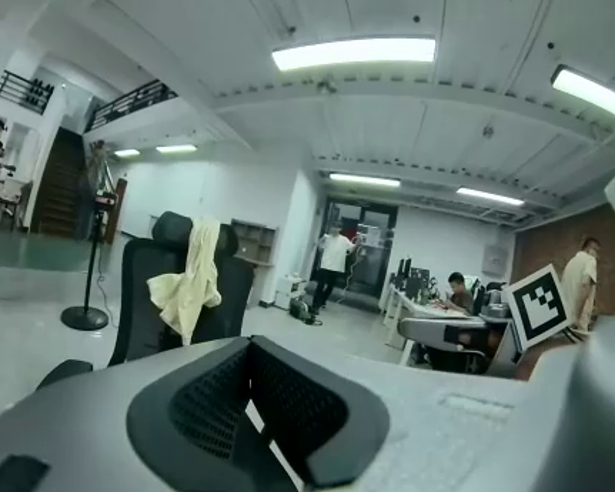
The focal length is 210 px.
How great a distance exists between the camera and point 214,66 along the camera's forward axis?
184.4 cm

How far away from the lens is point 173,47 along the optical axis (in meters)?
1.48

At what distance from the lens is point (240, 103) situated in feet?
7.68

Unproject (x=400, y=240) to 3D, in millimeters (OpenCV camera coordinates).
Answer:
(2276, -119, 5314)

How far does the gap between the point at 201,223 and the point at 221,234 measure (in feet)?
0.33

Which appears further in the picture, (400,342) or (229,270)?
(400,342)

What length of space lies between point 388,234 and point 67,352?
595.6 cm

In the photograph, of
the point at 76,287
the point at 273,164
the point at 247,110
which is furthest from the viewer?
the point at 273,164

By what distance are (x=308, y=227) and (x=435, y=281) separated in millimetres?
3183

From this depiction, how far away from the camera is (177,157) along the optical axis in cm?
408.1

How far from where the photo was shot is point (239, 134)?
122.57 inches

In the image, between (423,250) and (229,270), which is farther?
(423,250)

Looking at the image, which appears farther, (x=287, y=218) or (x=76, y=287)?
(x=287, y=218)

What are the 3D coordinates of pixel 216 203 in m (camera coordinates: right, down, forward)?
(-1.714, -0.814, 3.771)

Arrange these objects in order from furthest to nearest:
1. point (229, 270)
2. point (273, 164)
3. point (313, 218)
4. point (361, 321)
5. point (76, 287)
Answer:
point (313, 218)
point (361, 321)
point (273, 164)
point (76, 287)
point (229, 270)

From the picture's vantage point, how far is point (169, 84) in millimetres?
1789

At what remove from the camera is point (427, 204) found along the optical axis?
489.6cm

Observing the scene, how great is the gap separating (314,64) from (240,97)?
1.43m

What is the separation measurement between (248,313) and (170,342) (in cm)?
245.9

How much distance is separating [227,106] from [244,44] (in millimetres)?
978

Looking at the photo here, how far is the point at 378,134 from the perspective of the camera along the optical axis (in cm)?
297.4

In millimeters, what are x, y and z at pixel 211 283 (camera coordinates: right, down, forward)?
(-352, 146, 749)

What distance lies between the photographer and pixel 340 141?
3.38 m
